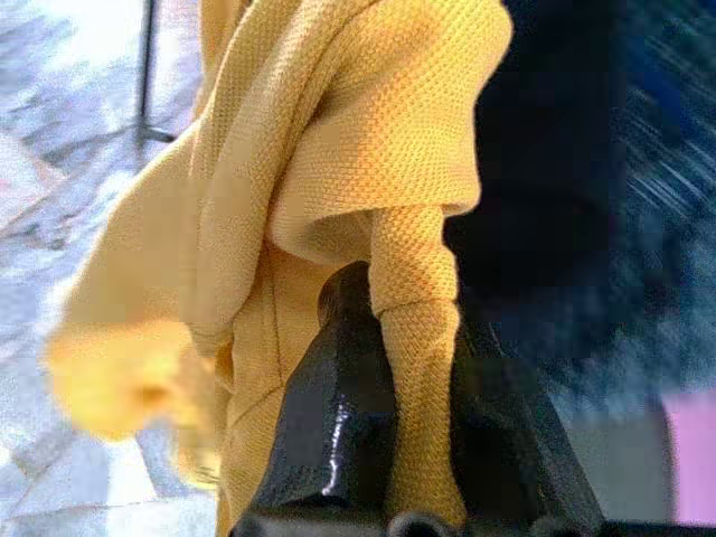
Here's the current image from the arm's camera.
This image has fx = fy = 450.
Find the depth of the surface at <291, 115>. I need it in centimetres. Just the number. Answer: 7.3
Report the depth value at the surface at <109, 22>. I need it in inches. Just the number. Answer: 38.6
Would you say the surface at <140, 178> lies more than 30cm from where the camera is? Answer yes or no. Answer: No.
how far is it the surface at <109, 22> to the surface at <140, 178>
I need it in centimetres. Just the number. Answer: 108.8
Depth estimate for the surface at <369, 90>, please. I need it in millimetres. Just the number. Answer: 66
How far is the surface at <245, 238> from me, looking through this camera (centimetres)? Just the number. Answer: 9.0
